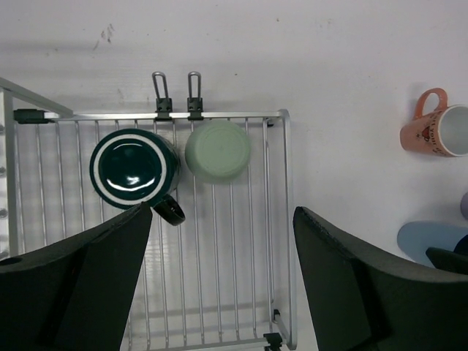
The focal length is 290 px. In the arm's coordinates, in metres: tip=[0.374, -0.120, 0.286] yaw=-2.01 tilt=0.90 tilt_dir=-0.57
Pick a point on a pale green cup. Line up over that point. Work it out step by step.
Pale green cup: pixel (218, 145)
Spot straight below the gripper: (199, 190)
Gap right in the image ≈ 0.011 m
Gap up in the image ≈ 0.048 m
Image right, in the arm's axes = (cos(yaw), sin(yaw)) = (cos(-2.01), sin(-2.01)) = (-0.425, -0.905)
Image up, in the arm's axes = (-sin(yaw), cos(yaw)) = (0.905, -0.425)
Move = gap right · image right + gap up · image up = 0.011 · (-0.425, -0.905) + 0.048 · (0.905, -0.425) = (0.039, -0.030) m
Target = tip + move = (0.374, -0.120) + (0.039, -0.030) = (0.413, -0.150) m
Length of the move = √(0.039² + (-0.030)²) = 0.049 m
Lined up already (within 0.02 m)? 0.049 ≥ 0.02, so no
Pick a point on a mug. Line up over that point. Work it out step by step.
Mug: pixel (134, 164)
Spot straight below the gripper: (199, 190)
Gap right in the image ≈ -0.069 m
Gap up in the image ≈ 0.030 m
Image right, in the arm's axes = (cos(yaw), sin(yaw)) = (cos(-2.01), sin(-2.01)) = (-0.425, -0.905)
Image up, in the arm's axes = (-sin(yaw), cos(yaw)) = (0.905, -0.425)
Move = gap right · image right + gap up · image up = -0.069 · (-0.425, -0.905) + 0.030 · (0.905, -0.425) = (0.056, 0.050) m
Target = tip + move = (0.374, -0.120) + (0.056, 0.050) = (0.430, -0.070) m
Length of the move = √(0.056² + 0.050²) = 0.075 m
Lined up already (within 0.02 m)? 0.075 ≥ 0.02, so no
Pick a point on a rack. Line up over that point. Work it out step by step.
Rack: pixel (216, 284)
Spot straight below the gripper: (199, 190)
Gap right in the image ≈ 0.028 m
Gap up in the image ≈ -0.142 m
Image right, in the arm's axes = (cos(yaw), sin(yaw)) = (cos(-2.01), sin(-2.01)) = (-0.425, -0.905)
Image up, in the arm's axes = (-sin(yaw), cos(yaw)) = (0.905, -0.425)
Move = gap right · image right + gap up · image up = 0.028 · (-0.425, -0.905) + (-0.142) · (0.905, -0.425) = (-0.140, 0.035) m
Target = tip + move = (0.374, -0.120) + (-0.140, 0.035) = (0.234, -0.085) m
Length of the move = √((-0.140)² + 0.035²) = 0.144 m
Lined up already (within 0.02 m)? 0.144 ≥ 0.02, so no
